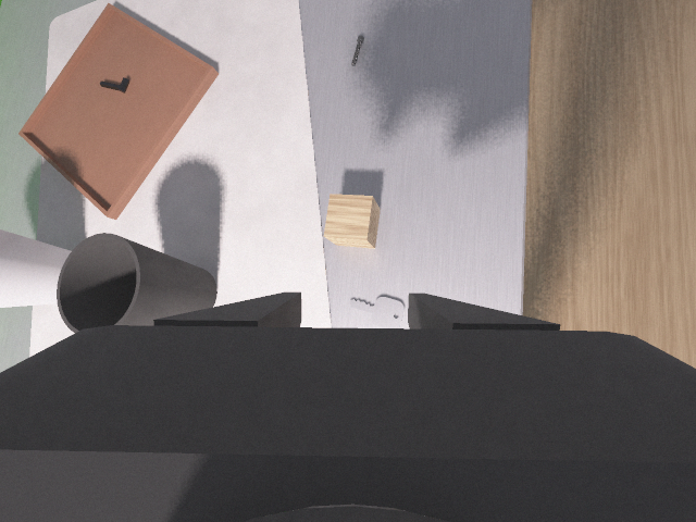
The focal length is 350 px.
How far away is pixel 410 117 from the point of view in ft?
1.042

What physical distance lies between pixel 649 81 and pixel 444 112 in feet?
2.859

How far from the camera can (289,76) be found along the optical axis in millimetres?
356

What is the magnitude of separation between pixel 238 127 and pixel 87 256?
0.185 m

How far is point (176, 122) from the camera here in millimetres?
374

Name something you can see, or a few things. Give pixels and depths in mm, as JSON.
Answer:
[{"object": "block", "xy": [352, 221], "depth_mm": 278}, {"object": "hex key", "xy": [116, 86], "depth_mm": 404}, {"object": "cup", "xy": [111, 284], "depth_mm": 291}, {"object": "tray", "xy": [113, 122], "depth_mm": 405}, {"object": "bolt", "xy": [360, 41], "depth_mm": 338}]

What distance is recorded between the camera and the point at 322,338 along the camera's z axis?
0.219ft

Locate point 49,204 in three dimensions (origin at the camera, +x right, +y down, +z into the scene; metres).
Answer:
(-0.352, -0.066, 0.415)

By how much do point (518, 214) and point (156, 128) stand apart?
37.9 cm

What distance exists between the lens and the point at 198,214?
35.8 cm

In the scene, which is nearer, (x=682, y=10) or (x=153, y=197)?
(x=153, y=197)

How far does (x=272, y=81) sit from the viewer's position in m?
0.361

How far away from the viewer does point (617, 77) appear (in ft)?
2.800

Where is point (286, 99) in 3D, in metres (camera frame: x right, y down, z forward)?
(-0.062, -0.162, 0.353)

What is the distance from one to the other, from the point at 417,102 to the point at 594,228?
71.4cm

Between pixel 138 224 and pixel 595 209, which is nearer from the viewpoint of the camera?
pixel 138 224

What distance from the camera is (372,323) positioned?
0.297 m

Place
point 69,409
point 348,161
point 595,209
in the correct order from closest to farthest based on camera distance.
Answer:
point 69,409 < point 348,161 < point 595,209
